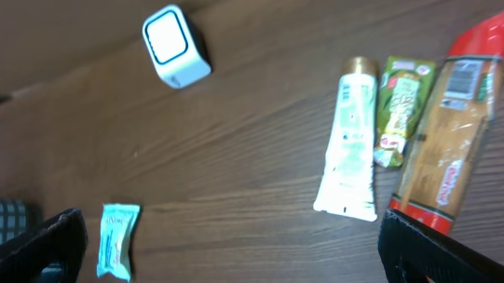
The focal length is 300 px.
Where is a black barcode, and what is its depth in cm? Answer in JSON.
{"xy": [467, 68], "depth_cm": 34.0}
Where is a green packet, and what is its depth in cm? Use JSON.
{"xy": [406, 79], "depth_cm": 36.7}
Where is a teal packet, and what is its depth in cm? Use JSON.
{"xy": [120, 213], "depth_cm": 55.3}
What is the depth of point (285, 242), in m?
0.432
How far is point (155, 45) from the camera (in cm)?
54.9
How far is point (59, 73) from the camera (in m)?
0.804
